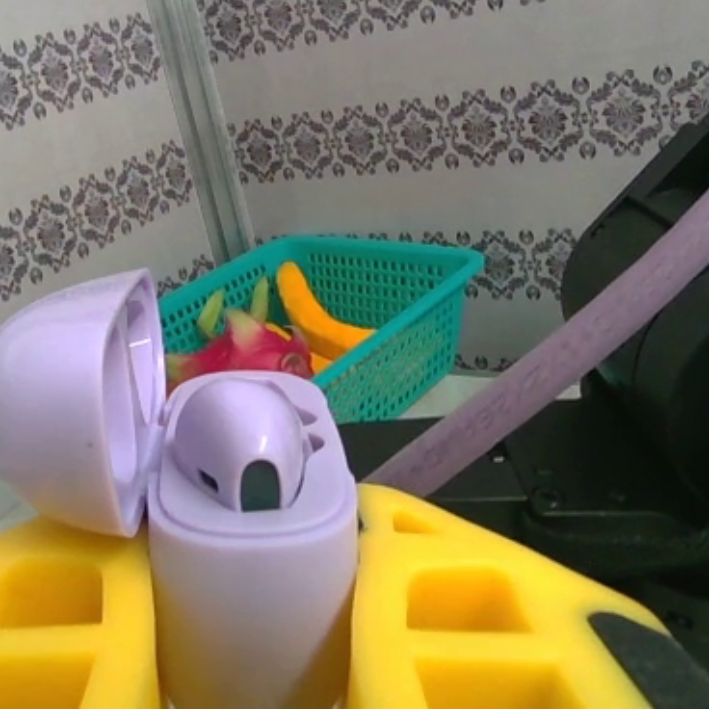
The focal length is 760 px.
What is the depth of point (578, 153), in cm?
63.4
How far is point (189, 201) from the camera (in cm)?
83.6
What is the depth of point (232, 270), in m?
0.784
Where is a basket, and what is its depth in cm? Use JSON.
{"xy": [397, 289], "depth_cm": 72.5}
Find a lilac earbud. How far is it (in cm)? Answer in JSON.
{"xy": [237, 434], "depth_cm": 7.1}
